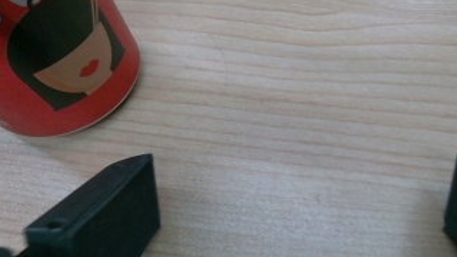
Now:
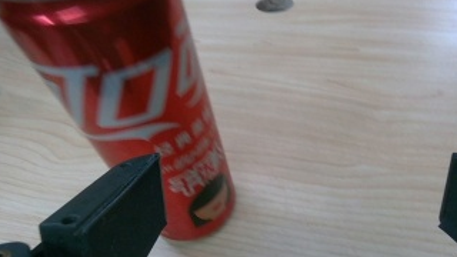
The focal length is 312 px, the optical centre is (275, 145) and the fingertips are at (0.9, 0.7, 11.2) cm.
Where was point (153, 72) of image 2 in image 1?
out of view
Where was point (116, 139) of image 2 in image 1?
out of view
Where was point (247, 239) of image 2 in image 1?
[162, 128]
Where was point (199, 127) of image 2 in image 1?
out of view
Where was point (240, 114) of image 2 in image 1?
out of view
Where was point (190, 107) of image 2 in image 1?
out of view
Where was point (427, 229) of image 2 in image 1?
[447, 100]
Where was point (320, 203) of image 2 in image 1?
[282, 69]
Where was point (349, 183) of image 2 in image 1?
[326, 38]
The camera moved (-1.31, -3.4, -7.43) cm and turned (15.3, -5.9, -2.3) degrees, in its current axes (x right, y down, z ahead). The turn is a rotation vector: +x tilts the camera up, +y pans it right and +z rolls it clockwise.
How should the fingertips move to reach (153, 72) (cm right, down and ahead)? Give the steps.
Match in image 1: out of view, so can't triangulate
Depth ≈ 10.8 cm
Right of the camera = (x - centre x) · depth / focal length = (153 - 275) · 10.8 / 312 = -4.2 cm
Down from the camera = (y - centre y) · depth / focal length = (72 - 145) · 10.8 / 312 = -2.5 cm
From the fingertips = (right, down, depth) - fingertips = (-4.2, -2.5, 10.8) - (0.9, 0.7, 11.2) = (-5.1, -3.2, -0.4) cm
Would closing now pinch that exact spot? no
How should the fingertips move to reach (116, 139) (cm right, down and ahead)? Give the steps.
Match in image 1: out of view, so can't triangulate
Depth ≈ 12.0 cm
Right of the camera = (x - centre x) · depth / focal length = (116 - 275) · 12.0 / 312 = -6.1 cm
Down from the camera = (y - centre y) · depth / focal length = (139 - 145) · 12.0 / 312 = -0.2 cm
From the fingertips = (right, down, depth) - fingertips = (-6.1, -0.2, 12.0) - (0.9, 0.7, 11.2) = (-7.0, -0.9, 0.8) cm
Would closing now pinch that exact spot? no
